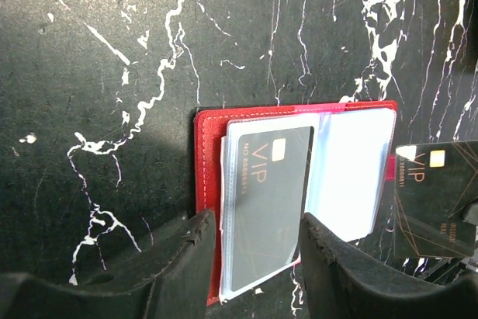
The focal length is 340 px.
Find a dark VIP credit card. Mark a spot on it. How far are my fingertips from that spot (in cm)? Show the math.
Where the fingertips would meet: pixel (255, 217), depth ≈ 14.9 cm
Dark VIP credit card: pixel (439, 166), depth ≈ 21.8 cm
Ahead = object depth - fingertip depth = 21.8 - 14.9 = 6.9 cm
Right of the fingertips ≈ 11.9 cm
Down from the fingertips ≈ -2.5 cm
Straight-line distance = √(ahead² + right² + down²) = √(6.9² + 11.9² + (-2.5)²) = 14.0 cm
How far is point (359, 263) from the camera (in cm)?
8.6
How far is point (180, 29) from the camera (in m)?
0.130
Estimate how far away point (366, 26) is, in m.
0.197
